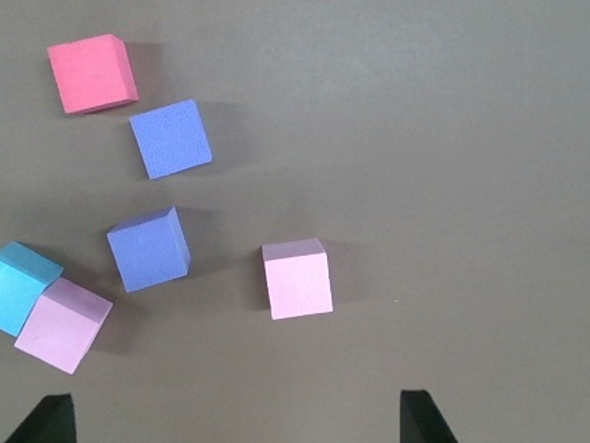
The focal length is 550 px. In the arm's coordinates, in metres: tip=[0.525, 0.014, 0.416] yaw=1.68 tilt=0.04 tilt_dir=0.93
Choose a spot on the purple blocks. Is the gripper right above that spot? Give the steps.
Purple blocks: pixel (172, 139)
Going straight down, the gripper lands at: (247, 199)
Offset right in the image ~ -0.067 m
Offset up in the image ~ 0.066 m
Image right, in the arm's axes = (cos(yaw), sin(yaw)) = (cos(1.68), sin(1.68)) = (-0.109, 0.994)
Image up, in the arm's axes = (-sin(yaw), cos(yaw)) = (-0.994, -0.109)
Move = offset right * image right + offset up * image up = -0.067 * (-0.109, 0.994) + 0.066 * (-0.994, -0.109) = (-0.058, -0.074) m
Target = tip + move = (0.525, 0.014) + (-0.058, -0.074) = (0.467, -0.060) m
Distance to move = sqrt((-0.058)**2 + (-0.074)**2) = 0.094 m
Lined up (within 0.02 m)? 0.094 >= 0.02, so no
